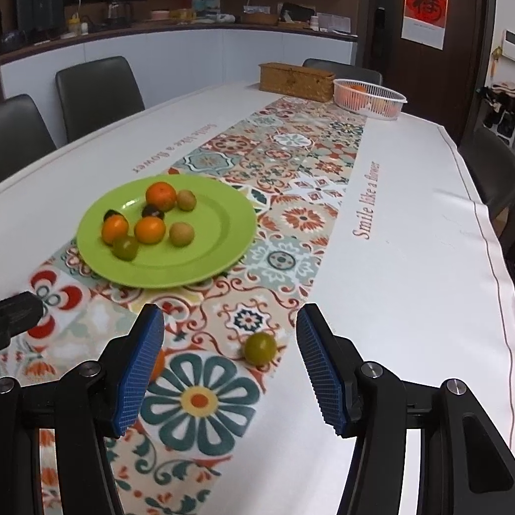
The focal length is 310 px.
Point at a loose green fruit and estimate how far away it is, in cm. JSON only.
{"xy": [259, 348], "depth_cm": 23.0}
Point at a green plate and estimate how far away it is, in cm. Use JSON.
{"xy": [216, 228], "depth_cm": 37.4}
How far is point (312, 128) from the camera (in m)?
0.705
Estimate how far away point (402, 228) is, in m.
0.392
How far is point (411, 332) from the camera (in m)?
0.258
